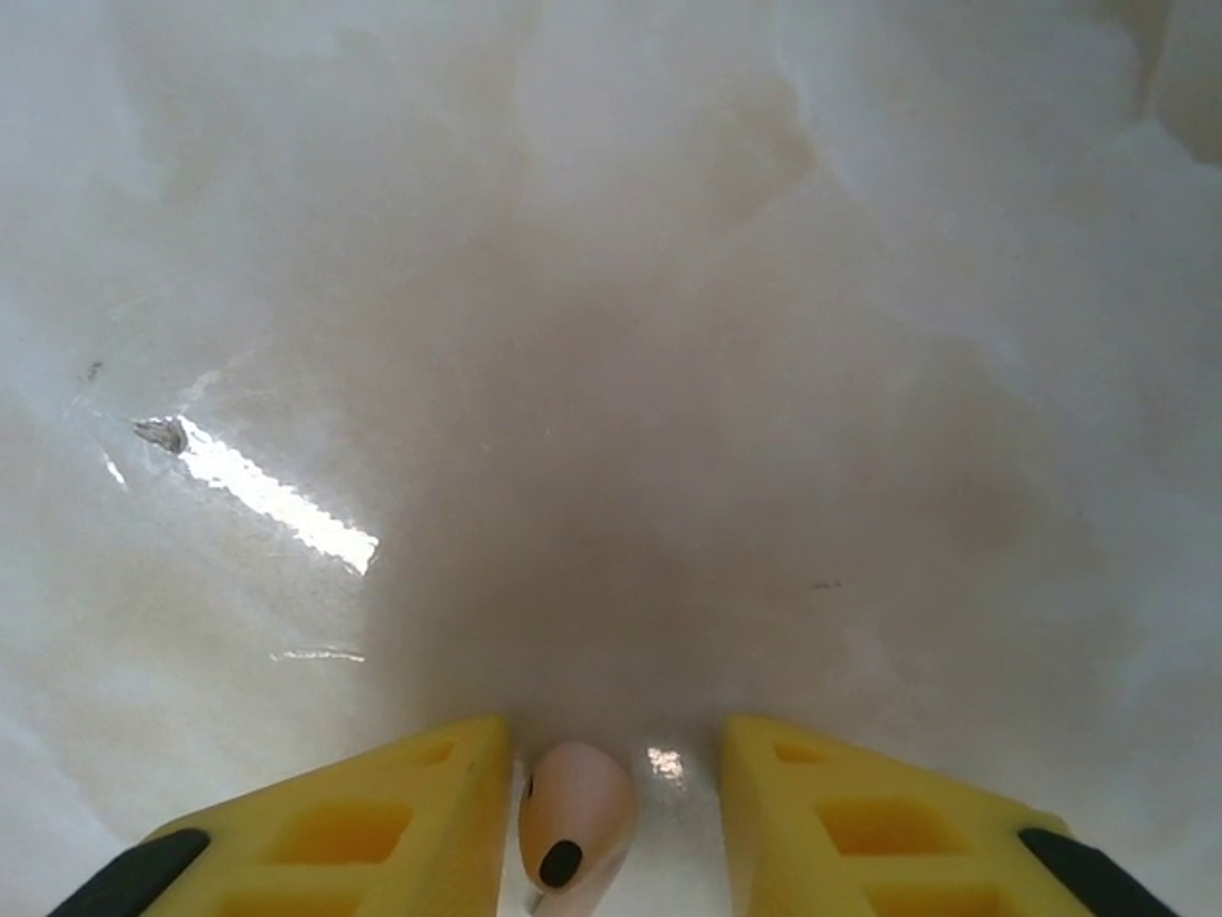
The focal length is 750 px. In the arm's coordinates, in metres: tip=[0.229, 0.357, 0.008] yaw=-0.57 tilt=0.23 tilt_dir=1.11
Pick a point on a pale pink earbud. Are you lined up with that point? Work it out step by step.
Pale pink earbud: pixel (573, 803)
Where the gripper would land: (616, 750)
Offset right in the picture ≈ -0.004 m
Offset up in the picture ≈ 0.000 m
Picture right, in the arm's axes = (cos(yaw), sin(yaw)) = (cos(-0.57), sin(-0.57)) = (0.842, -0.540)
Picture up, in the arm's axes = (-sin(yaw), cos(yaw)) = (0.540, 0.842)
Move = offset right * picture right + offset up * picture up = -0.004 * (0.842, -0.540) + 0.000 * (0.540, 0.842) = (-0.003, 0.002) m
Target = tip + move = (0.229, 0.357) + (-0.003, 0.002) = (0.226, 0.359) m
Length of the move = sqrt((-0.003)^2 + 0.002^2) = 0.004 m
Lined up (within 0.02 m)? 0.004 < 0.02, so yes
